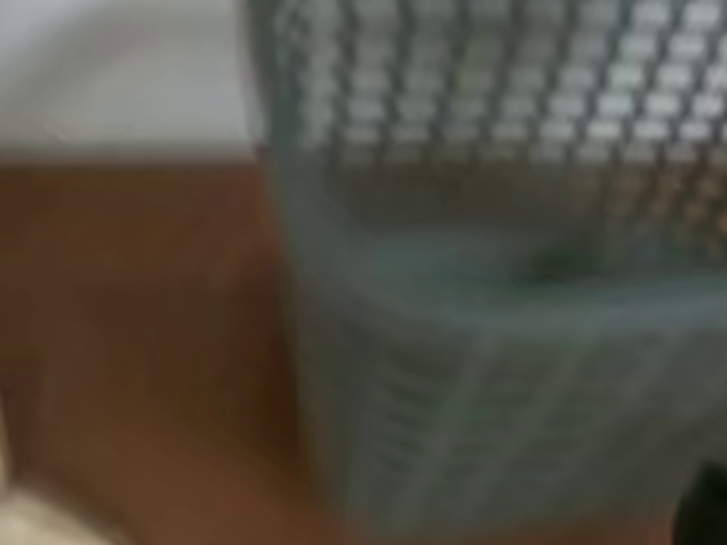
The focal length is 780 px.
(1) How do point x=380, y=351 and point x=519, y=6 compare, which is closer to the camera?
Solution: The nearer one is point x=380, y=351.
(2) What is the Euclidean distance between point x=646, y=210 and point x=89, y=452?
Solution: Somewhere around 45.5cm.
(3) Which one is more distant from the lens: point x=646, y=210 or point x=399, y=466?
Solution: Point x=646, y=210 is further away.
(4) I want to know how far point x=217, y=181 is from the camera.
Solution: Approximately 67.5cm.
